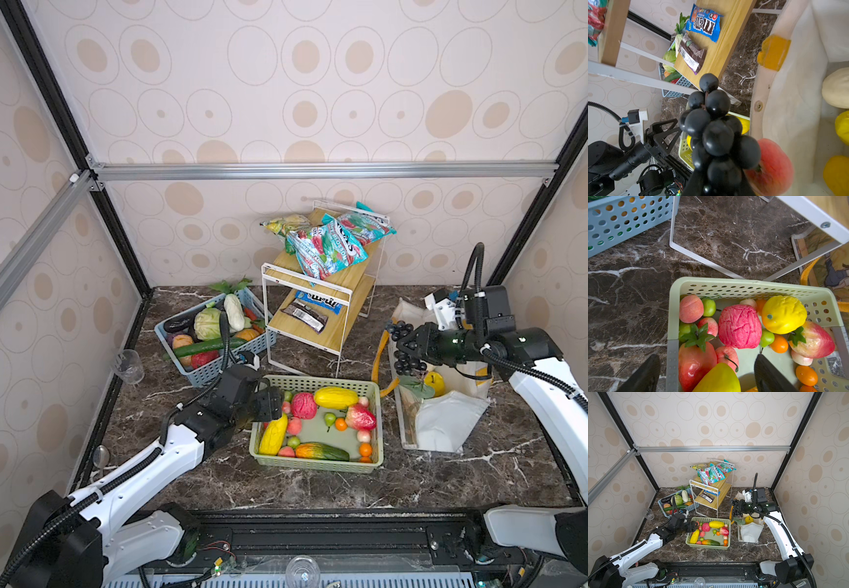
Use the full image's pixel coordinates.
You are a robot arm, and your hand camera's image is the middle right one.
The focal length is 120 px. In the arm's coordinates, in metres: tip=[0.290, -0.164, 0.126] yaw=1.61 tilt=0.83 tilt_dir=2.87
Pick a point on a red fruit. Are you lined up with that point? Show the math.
Red fruit: at (694, 364)
Where the gripper would land if lowered straight down: (687, 352)
Error right in the picture ≈ 0.007 m
Error up in the picture ≈ -0.013 m
Picture right, in the arm's axes = (cos(yaw), sin(yaw)) = (cos(1.61), sin(1.61)) = (-0.039, 0.999)
Picture up, in the arm's axes = (-sin(yaw), cos(yaw)) = (-0.999, -0.039)
Move = error right × picture right + error up × picture up = 0.007 × (-0.039, 0.999) + (-0.013) × (-0.999, -0.039) = (0.013, 0.007) m
Target = tip + move = (0.290, -0.164) + (0.013, 0.007) = (0.303, -0.157) m
Length of the move = √(0.013² + 0.007²) = 0.015 m
Lined up (within 0.02 m)? 0.015 < 0.02, so yes
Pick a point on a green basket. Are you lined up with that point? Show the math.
Green basket: at (741, 289)
Where the gripper would land if lowered straight down: (687, 352)
Error right in the picture ≈ 0.076 m
Error up in the picture ≈ 0.082 m
Picture right, in the arm's axes = (cos(yaw), sin(yaw)) = (cos(1.61), sin(1.61)) = (-0.039, 0.999)
Picture up, in the arm's axes = (-sin(yaw), cos(yaw)) = (-0.999, -0.039)
Move = error right × picture right + error up × picture up = 0.076 × (-0.039, 0.999) + 0.082 × (-0.999, -0.039) = (-0.085, 0.073) m
Target = tip + move = (0.290, -0.164) + (-0.085, 0.073) = (0.205, -0.091) m
Length of the move = √((-0.085)² + 0.073²) = 0.112 m
Lined up (within 0.02 m)? 0.112 ≥ 0.02, so no
